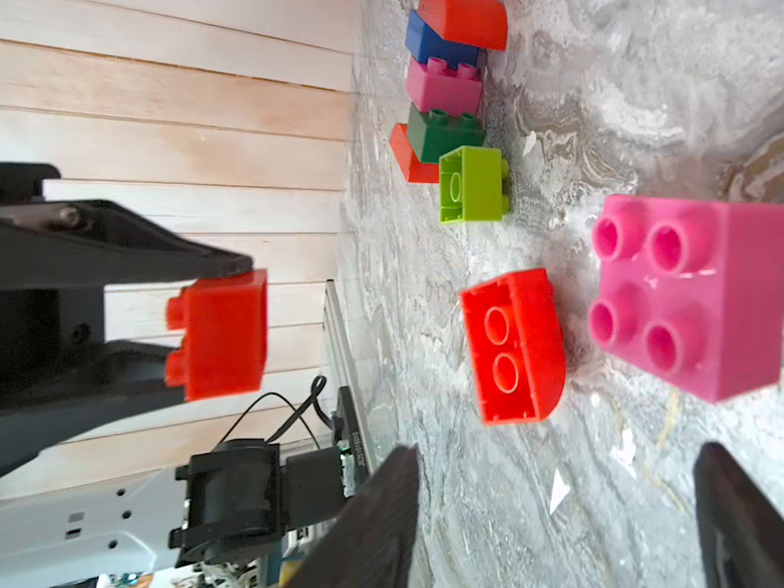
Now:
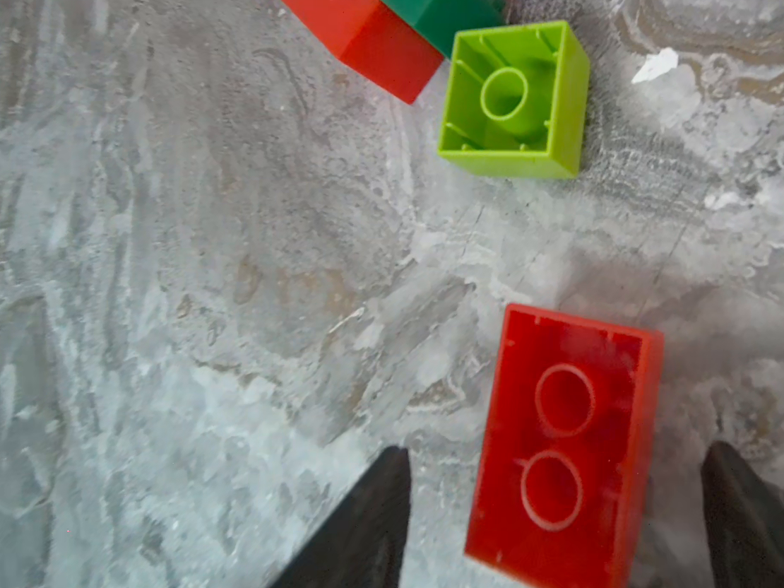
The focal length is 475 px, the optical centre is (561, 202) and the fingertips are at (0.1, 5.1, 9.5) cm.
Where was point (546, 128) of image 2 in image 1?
[462, 204]
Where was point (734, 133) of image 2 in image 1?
[556, 181]
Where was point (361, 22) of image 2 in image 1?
[410, 160]
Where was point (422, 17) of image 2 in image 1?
[420, 157]
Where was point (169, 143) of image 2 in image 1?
[401, 219]
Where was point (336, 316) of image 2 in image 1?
[452, 305]
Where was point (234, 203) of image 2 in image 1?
[421, 249]
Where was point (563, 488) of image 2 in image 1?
[510, 371]
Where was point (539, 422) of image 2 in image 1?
[490, 340]
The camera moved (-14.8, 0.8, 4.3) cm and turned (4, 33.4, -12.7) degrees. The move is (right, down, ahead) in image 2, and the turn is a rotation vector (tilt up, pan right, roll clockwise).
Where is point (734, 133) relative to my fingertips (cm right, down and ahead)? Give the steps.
Match in image 1: (556, 181)
Lens distortion: small
With the camera's turn undone = (556, 181) rotated by (-4, -33.4, 12.7) degrees = (246, 178)
Disparity in x = 246 - 734 = -488 px
Pixels from centre = 246 - 561 = -315 px
Depth = (focal length · move right - pixels from centre · move ahead) / disparity = (475 · (-14.8) - (-315) · 4.3) / (-488) = (-7030 - (-1354.5)) / (-488) = -5675.5 / (-488) = 11.6 cm
Right of the camera = (x - centre x) · depth / focal length = (734 - 561) · 11.6 / 475 = 4.2 cm
Down from the camera = (y - centre y) · depth / focal length = (133 - 202) · 11.6 / 475 = -1.7 cm
Offset = (right, down, depth) - fingertips = (4.2, -1.7, 11.6) - (0.1, 5.1, 9.5) = (4.1, -6.8, 2.1) cm
Between the fingers? no
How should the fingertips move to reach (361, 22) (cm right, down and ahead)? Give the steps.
Match in image 1: (410, 160)
Lens distortion: small
With the camera's turn undone = (410, 160) rotated by (-4, -33.4, 12.7) degrees = (1, 92)
Disparity in x = 1 - 361 = -360 px
Pixels from centre = 1 - 561 = -560 px
Depth = (focal length · move right - pixels from centre · move ahead) / disparity = (475 · (-14.8) - (-560) · 4.3) / (-360) = (-7030 - (-2408)) / (-360) = -4622 / (-360) = 12.8 cm
Right of the camera ≈ -5.4 cm
Down from the camera ≈ -4.5 cm
Offset = (right, down, depth) - fingertips = (-5.4, -4.5, 12.8) - (0.1, 5.1, 9.5) = (-5.5, -9.6, 3.3) cm
Between the fingers? no
